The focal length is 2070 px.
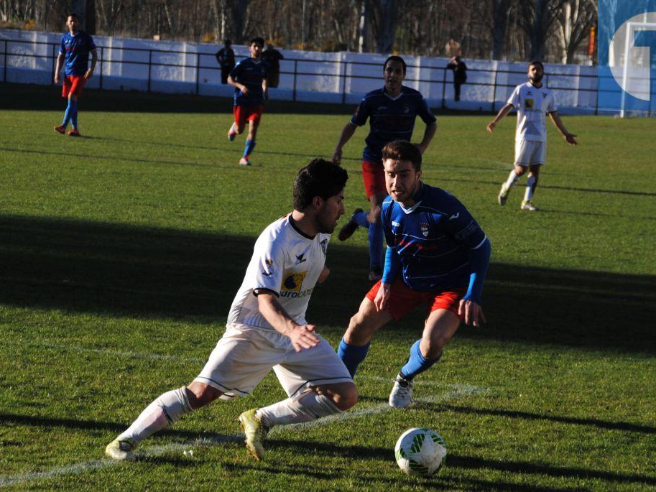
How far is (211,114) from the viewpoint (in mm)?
60741

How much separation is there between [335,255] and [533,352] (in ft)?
23.0

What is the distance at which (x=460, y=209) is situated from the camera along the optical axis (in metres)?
11.1

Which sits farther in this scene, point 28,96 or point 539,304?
point 28,96

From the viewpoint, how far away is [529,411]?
11587 mm

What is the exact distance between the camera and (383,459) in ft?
32.2

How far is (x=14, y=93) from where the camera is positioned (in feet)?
218

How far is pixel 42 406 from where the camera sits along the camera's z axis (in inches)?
421

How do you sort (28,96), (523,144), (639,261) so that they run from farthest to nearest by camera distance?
1. (28,96)
2. (523,144)
3. (639,261)

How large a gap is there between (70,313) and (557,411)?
458cm

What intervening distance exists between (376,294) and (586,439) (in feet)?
5.20

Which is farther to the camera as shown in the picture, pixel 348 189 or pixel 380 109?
pixel 348 189

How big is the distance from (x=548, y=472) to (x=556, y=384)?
3.14m

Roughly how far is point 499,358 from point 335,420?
3.24m

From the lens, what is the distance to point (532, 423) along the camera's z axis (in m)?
11.2

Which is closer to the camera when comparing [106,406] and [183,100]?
[106,406]

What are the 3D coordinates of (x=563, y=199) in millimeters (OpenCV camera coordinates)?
(3652, -724, 32010)

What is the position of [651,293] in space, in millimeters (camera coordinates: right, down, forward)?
(3001, 440, 19170)

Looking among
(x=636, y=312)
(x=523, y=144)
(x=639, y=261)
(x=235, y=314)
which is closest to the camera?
(x=235, y=314)

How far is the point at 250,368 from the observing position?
924 centimetres

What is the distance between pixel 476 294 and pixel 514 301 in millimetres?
7031

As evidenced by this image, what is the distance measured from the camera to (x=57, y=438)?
32.1 feet

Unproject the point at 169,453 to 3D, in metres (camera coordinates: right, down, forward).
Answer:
(-0.73, 0.96, 9.56)
